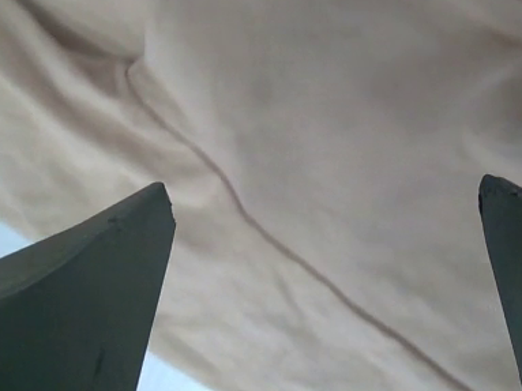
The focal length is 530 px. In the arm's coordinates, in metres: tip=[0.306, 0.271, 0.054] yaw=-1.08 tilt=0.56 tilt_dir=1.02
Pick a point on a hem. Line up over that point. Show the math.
Hem: at (338, 292)
Spot straight below the gripper: (363, 131)
Gap right in the picture ≈ -0.009 m
Gap up in the picture ≈ -0.077 m
Picture right, in the arm's axes = (cos(yaw), sin(yaw)) = (cos(-1.08), sin(-1.08)) = (0.471, -0.882)
Picture up, in the arm's axes = (-sin(yaw), cos(yaw)) = (0.882, 0.471)
Move = gap right × picture right + gap up × picture up = -0.009 × (0.471, -0.882) + (-0.077) × (0.882, 0.471) = (-0.072, -0.028) m
Goal = tip + move = (0.306, 0.271) + (-0.072, -0.028) = (0.234, 0.243) m
Length of the move = √((-0.072)² + (-0.028)²) = 0.077 m
Lined up before the move (within 0.02 m)? 0.077 ≥ 0.02, so no
